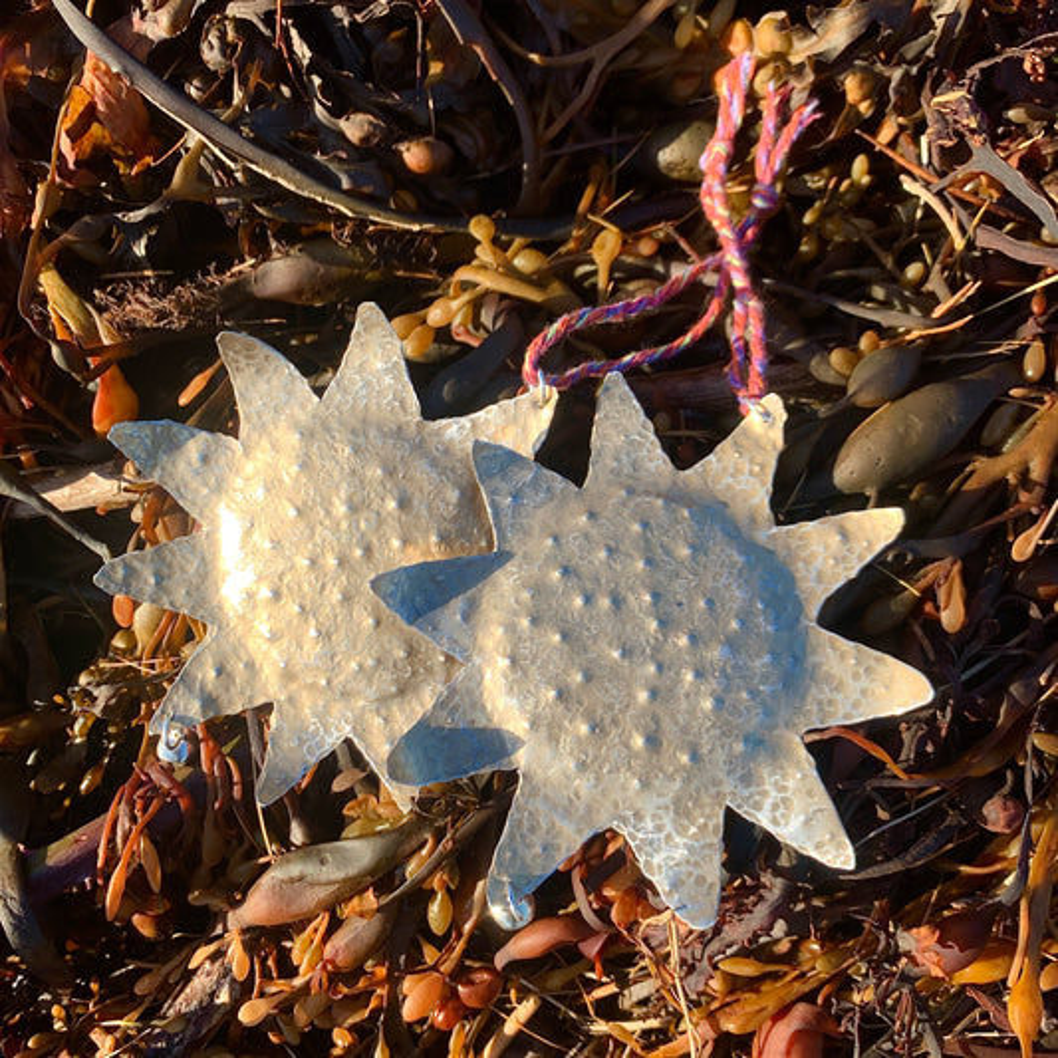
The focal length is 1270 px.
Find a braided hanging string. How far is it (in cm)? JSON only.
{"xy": [717, 263], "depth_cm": 25.0}
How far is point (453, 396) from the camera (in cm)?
26.0
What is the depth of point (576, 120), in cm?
26.8
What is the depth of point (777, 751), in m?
0.222
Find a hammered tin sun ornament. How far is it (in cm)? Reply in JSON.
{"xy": [646, 658], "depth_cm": 21.8}
